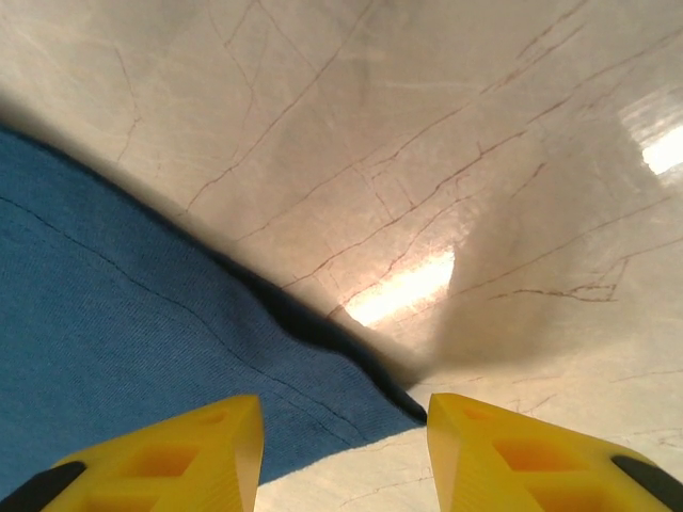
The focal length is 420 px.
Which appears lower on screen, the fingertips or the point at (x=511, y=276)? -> the fingertips
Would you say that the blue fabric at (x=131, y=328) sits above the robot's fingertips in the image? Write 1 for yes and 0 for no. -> 1
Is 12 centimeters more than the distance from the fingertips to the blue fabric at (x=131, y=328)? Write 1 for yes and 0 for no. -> 1
